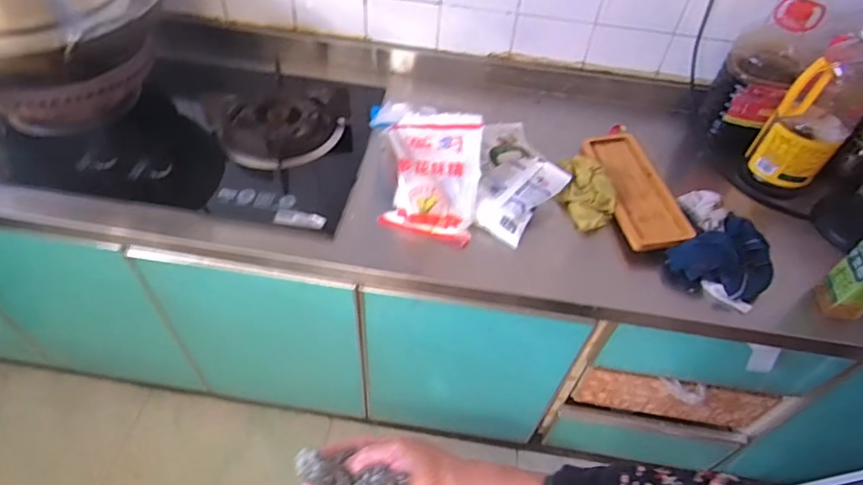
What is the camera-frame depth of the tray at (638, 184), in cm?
93.5
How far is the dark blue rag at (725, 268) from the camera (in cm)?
83.4
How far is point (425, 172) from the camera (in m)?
0.805
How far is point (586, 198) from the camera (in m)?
0.889
